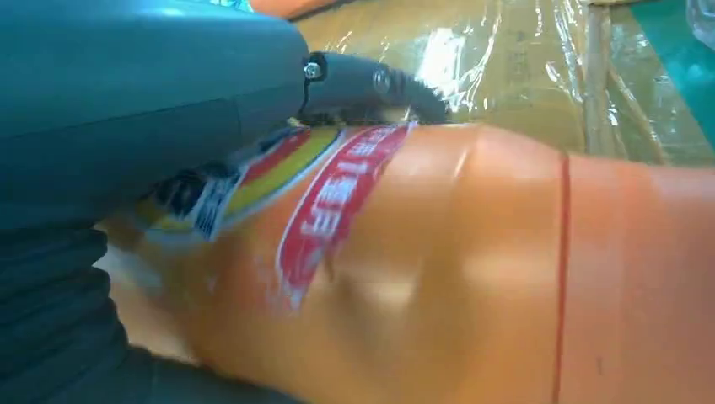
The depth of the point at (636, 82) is 166 millimeters.
